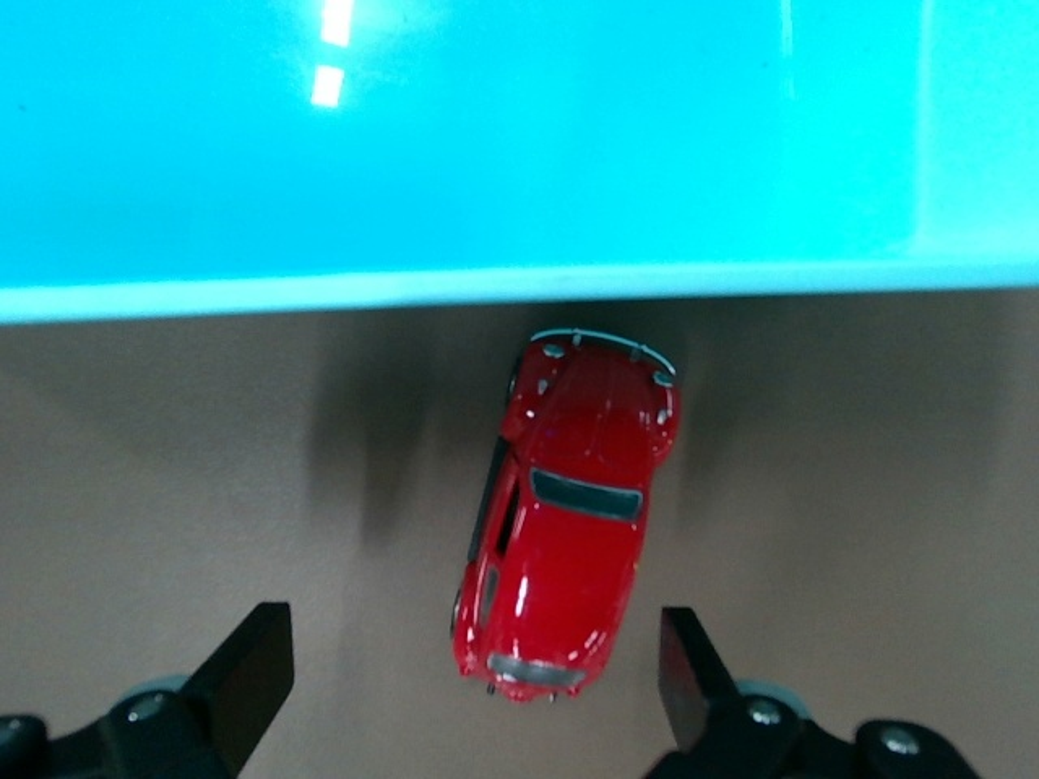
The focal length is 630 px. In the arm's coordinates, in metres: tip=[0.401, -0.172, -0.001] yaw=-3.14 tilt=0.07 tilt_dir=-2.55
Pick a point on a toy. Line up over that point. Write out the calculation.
Toy: pixel (590, 426)
Where the gripper would land: (482, 618)
Error right in the picture ≈ 0.030 m
Error up in the picture ≈ 0.050 m
Picture right, in the arm's axes = (cos(yaw), sin(yaw)) = (cos(-3.14), sin(-3.14)) = (-1.000, -0.002)
Picture up, in the arm's axes = (-sin(yaw), cos(yaw)) = (0.002, -1.000)
Move = error right × picture right + error up × picture up = 0.030 × (-1.000, -0.002) + 0.050 × (0.002, -1.000) = (-0.030, -0.050) m
New position = tip + move = (0.401, -0.172) + (-0.030, -0.050) = (0.371, -0.222) m
Length of the move = √((-0.030)² + (-0.050)²) = 0.058 m
Lined up before the move (within 0.02 m)? 0.058 ≥ 0.02, so no
